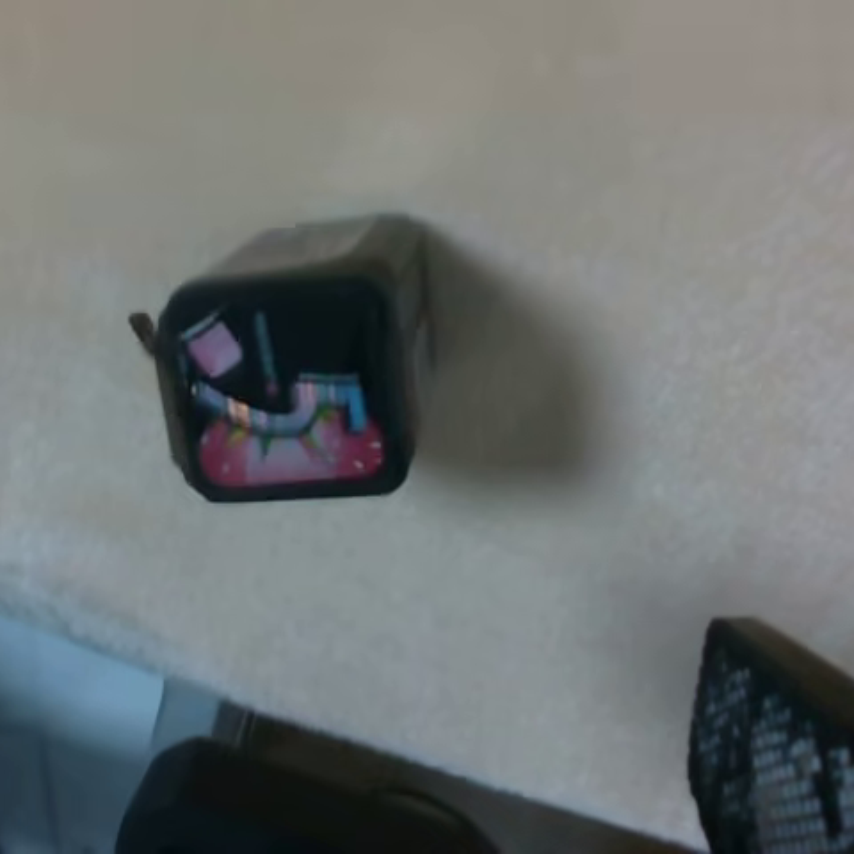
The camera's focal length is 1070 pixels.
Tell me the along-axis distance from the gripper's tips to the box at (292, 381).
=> Around 7.8cm forward.
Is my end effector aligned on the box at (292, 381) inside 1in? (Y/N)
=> Y
